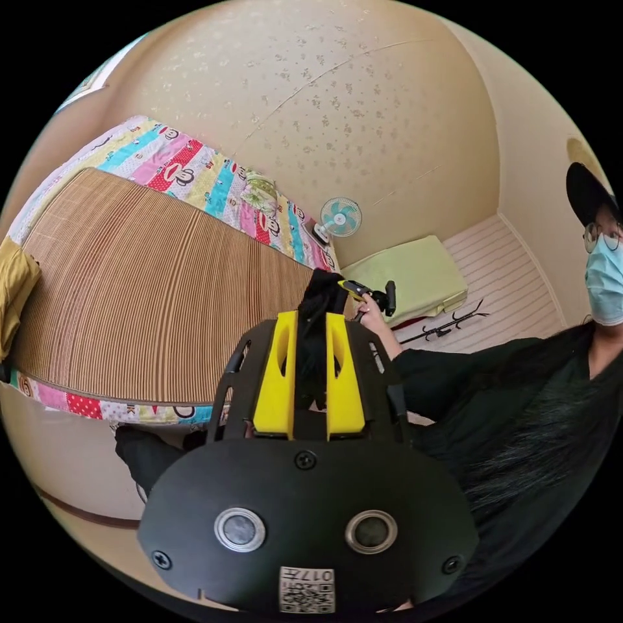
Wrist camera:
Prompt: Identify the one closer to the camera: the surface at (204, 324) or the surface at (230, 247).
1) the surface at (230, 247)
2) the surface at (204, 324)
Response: 2

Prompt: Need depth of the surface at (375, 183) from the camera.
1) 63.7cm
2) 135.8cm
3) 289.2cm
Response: 2

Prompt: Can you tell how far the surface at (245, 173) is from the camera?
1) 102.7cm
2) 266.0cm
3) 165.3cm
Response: 1

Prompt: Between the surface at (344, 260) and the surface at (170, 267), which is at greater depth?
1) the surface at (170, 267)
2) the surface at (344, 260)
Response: 2

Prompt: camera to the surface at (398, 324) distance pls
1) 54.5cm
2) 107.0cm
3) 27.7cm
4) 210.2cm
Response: 4

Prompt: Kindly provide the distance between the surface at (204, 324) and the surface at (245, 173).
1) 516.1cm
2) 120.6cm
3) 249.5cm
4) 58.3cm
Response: 2

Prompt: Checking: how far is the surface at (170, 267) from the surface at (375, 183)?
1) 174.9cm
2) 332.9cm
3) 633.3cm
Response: 1

